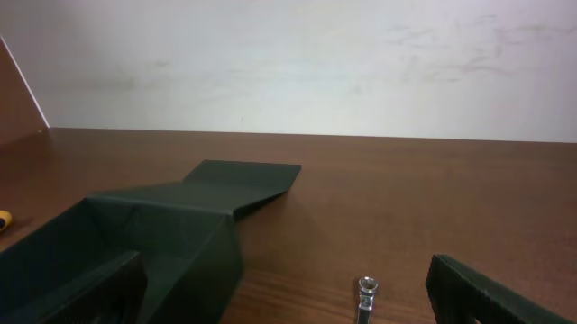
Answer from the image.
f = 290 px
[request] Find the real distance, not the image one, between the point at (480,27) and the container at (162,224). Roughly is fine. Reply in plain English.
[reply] It comes to 56cm.
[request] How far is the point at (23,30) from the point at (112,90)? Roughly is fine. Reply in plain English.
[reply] roughly 29cm
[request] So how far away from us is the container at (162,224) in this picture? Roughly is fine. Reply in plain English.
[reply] 33cm or so.
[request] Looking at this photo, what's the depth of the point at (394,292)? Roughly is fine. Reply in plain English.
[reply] Roughly 28cm.
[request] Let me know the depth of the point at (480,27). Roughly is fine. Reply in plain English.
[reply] 47cm from the camera.
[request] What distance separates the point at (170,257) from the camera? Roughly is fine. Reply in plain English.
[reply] Looks like 35cm.
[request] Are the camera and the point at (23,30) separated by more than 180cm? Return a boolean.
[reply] False
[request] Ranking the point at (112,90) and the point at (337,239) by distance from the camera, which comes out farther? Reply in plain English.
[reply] The point at (112,90) is farther.
